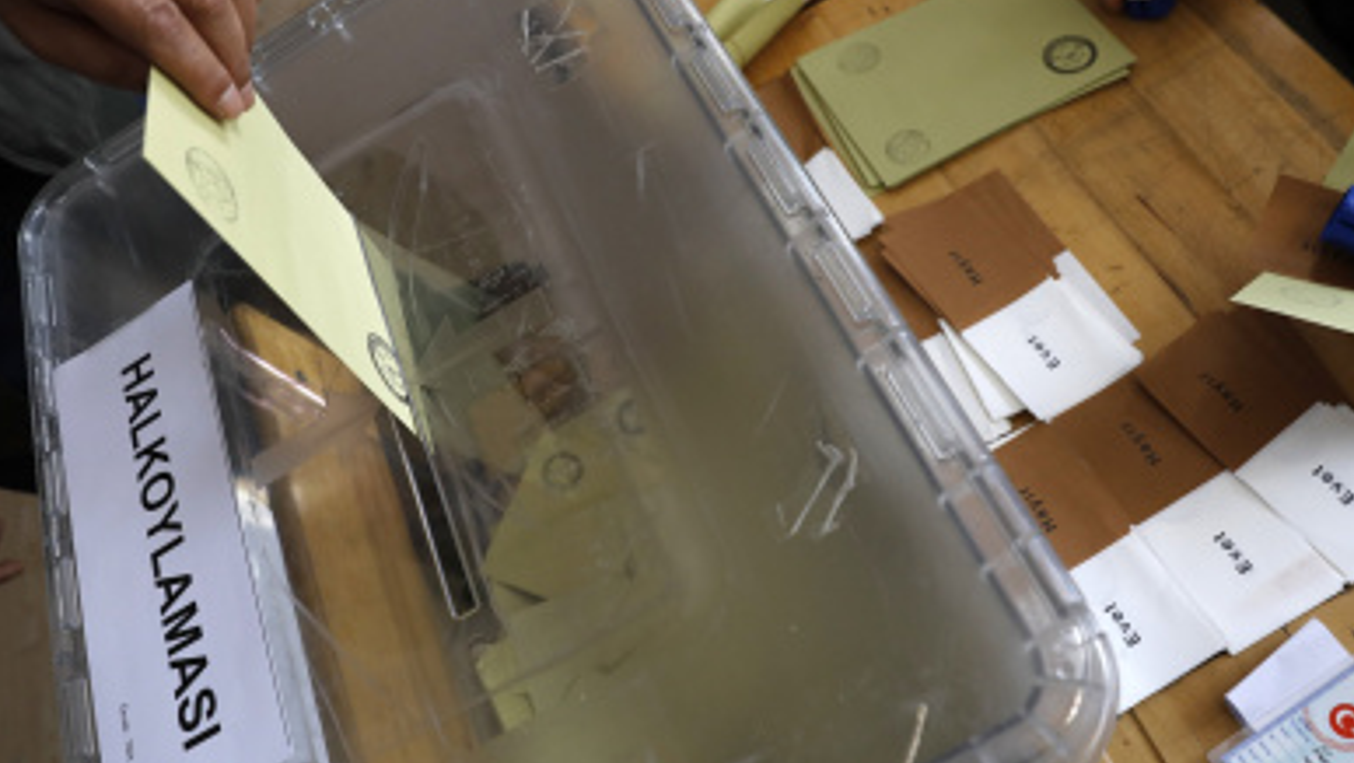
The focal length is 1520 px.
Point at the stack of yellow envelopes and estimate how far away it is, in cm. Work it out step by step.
Position in the image: (956, 71)
Edge pixels: (816, 120), (1096, 19)
Apparent span = √((1096 − 816)² + (120 − 19)²) = 298 px
Physical span ≈ 15.6 cm
Depth = focal length × physical span / apparent span = 1520 × 15.6 / 298 = 79.6 cm
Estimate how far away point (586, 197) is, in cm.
64.6
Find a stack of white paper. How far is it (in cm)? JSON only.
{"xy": [1352, 491], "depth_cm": 64.4}
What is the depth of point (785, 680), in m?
0.528
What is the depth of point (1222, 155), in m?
0.737
